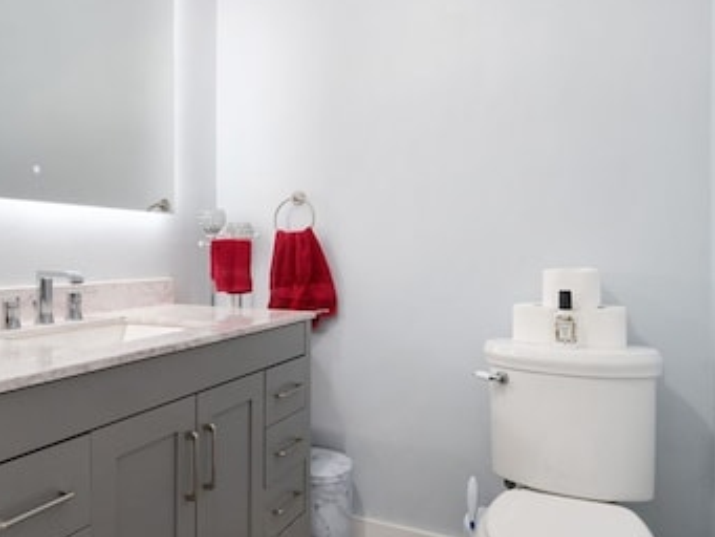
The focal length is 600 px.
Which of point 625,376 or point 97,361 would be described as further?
point 625,376

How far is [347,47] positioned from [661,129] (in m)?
0.99

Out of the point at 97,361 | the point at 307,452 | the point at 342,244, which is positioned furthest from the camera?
the point at 342,244

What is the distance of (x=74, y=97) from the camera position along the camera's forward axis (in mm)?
1629

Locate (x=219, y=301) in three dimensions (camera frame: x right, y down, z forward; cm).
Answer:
(-54, 13, 226)

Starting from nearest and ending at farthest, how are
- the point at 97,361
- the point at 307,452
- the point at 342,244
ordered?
the point at 97,361
the point at 307,452
the point at 342,244

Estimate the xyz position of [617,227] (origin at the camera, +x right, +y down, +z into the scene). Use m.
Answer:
(0.72, -0.12, 1.87)

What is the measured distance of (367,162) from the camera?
6.88 feet

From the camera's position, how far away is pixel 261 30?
2222 millimetres

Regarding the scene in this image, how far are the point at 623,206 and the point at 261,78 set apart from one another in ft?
4.20

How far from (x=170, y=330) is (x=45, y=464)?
25.3 inches

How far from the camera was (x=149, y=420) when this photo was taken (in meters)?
1.11

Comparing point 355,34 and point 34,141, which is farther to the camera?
point 355,34

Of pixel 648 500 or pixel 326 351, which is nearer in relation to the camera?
pixel 648 500

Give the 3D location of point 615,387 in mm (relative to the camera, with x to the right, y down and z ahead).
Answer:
(620, 294, 1634)

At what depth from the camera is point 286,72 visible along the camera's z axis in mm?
2187

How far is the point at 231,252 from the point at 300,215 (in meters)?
0.31

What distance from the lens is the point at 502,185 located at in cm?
196

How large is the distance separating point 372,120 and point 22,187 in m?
1.16

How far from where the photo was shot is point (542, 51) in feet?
6.32

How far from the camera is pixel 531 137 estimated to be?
1937 mm

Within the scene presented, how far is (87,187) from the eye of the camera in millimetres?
1652

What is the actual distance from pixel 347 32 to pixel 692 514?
1.80 meters
